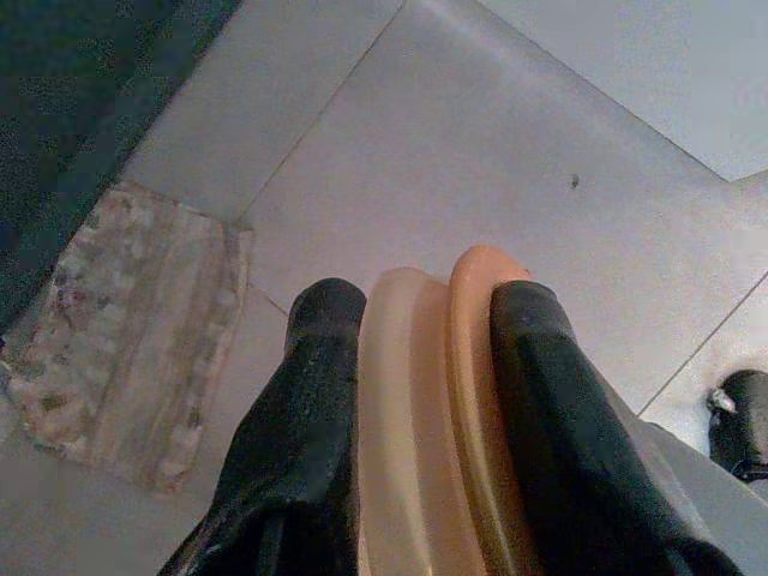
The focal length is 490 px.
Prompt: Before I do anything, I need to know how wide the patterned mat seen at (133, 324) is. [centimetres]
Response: roughly 28.4 centimetres

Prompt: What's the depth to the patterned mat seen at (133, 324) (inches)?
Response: Roughly 27.7 inches from the viewpoint.

